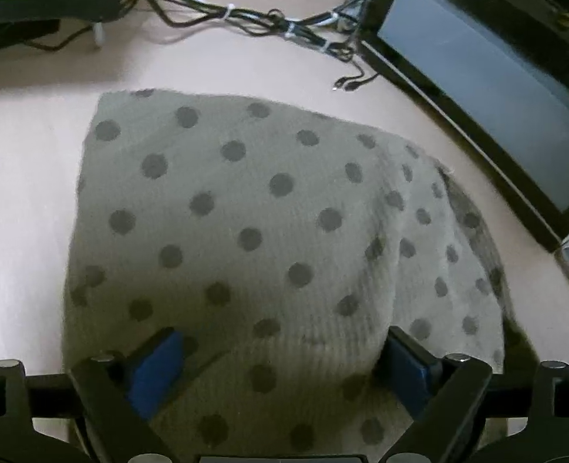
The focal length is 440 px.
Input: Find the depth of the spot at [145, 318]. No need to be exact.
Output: 14 cm.
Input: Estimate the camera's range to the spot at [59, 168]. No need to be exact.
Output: 26 cm.
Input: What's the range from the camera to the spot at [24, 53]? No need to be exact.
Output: 32 cm.
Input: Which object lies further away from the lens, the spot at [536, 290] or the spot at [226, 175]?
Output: The spot at [536, 290].
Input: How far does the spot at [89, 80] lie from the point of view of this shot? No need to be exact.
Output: 33 cm.
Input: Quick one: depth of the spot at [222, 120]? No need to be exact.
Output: 17 cm.
